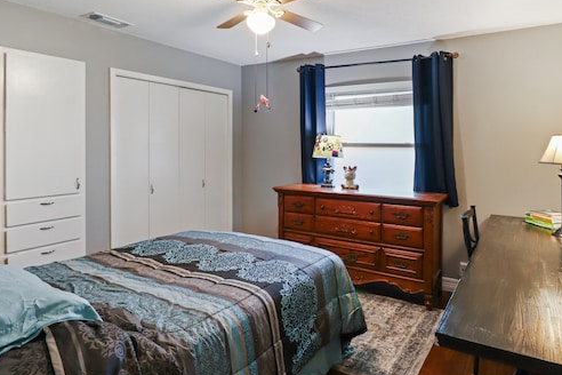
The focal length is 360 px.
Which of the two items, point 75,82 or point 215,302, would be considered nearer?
point 215,302

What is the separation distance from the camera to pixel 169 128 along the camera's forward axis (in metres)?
4.02

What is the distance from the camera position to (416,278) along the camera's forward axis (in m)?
3.10

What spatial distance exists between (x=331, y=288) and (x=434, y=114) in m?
2.07

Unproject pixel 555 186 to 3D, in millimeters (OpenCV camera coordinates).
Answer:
(2300, -5, 2919)

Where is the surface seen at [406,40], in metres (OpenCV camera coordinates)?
(1.21, -1.42, 3.41)

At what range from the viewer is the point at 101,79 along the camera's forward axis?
11.1 feet

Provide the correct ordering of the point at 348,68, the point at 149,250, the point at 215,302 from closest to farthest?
the point at 215,302 < the point at 149,250 < the point at 348,68

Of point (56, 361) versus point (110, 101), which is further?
point (110, 101)

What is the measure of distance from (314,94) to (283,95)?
21.1 inches

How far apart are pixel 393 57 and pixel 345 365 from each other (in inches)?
113

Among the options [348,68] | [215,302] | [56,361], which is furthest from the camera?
[348,68]

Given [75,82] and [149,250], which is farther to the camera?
[75,82]

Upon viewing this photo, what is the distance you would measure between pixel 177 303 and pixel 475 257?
1.55 m

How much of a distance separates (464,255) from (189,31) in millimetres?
3325

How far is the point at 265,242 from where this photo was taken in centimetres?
246

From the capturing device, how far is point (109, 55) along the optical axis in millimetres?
3414

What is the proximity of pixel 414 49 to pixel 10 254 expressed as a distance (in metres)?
3.89

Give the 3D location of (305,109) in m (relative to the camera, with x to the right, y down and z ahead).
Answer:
(0.28, -0.89, 4.09)

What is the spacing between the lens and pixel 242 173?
4903 mm

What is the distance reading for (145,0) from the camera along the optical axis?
8.74 ft

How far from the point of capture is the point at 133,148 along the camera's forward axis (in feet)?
12.1

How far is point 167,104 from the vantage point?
3.97m
